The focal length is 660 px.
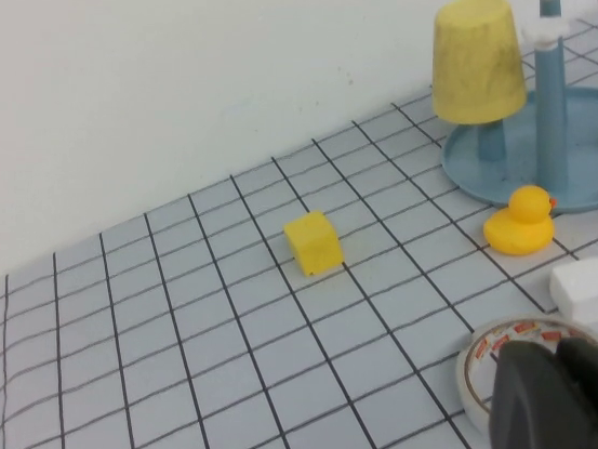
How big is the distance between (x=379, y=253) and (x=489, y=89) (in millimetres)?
160

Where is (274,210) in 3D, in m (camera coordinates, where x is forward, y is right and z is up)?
(0.629, -0.024, 0.014)

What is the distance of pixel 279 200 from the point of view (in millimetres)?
640

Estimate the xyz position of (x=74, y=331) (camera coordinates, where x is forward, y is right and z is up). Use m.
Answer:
(0.563, -0.191, -0.091)

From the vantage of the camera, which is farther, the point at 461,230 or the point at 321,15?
the point at 321,15

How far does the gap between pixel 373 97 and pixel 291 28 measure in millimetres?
128

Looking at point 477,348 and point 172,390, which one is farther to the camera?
point 172,390

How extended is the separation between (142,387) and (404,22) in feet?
1.501

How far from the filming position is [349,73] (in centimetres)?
70.3

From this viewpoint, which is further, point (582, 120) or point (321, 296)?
point (582, 120)

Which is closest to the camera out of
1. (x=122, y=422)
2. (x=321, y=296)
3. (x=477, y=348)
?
(x=477, y=348)

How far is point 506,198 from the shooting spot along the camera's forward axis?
1.794 feet

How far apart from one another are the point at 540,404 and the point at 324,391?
0.364 m

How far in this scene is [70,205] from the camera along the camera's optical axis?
0.655 metres

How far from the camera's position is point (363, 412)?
1.387ft

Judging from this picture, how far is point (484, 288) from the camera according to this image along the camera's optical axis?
48.0 centimetres

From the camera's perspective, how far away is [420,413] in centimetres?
41.1

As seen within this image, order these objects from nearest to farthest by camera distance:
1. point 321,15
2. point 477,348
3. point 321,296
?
1. point 477,348
2. point 321,296
3. point 321,15

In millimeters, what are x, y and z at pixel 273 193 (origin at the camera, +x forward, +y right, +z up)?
(654, -26, 31)

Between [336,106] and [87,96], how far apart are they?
260 mm

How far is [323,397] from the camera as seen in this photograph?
440mm

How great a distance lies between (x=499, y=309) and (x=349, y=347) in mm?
107

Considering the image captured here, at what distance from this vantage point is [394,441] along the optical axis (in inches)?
15.79
